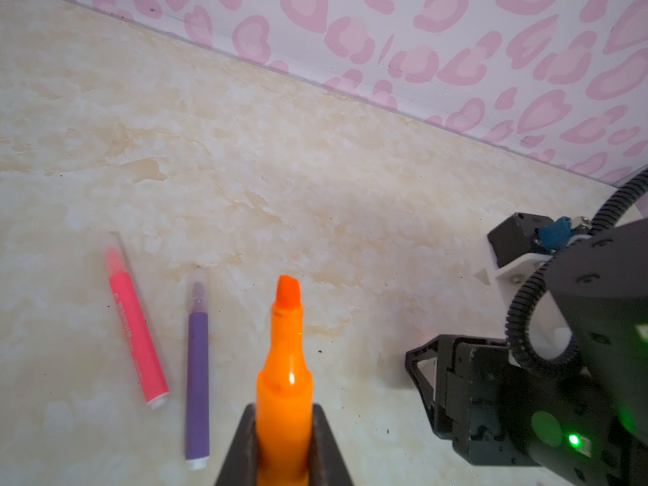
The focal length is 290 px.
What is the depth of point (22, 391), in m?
0.19
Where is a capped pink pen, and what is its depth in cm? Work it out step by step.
Location: (136, 329)
Endpoints: (110, 246), (159, 403)
Span in pixels = √((159 − 110)² + (403 − 246)²) = 164 px
Actual span ≈ 12.4 cm
Distance from the camera = focal length × actual span / span in pixels = 290 × 12.4 / 164 = 21.9 cm
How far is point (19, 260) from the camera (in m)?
0.22
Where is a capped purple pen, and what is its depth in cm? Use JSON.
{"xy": [197, 377], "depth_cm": 20.9}
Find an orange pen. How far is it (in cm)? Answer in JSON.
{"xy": [285, 351], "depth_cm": 7.0}
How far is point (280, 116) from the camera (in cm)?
38.1
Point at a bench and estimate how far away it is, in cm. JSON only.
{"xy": [282, 155], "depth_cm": 34.9}
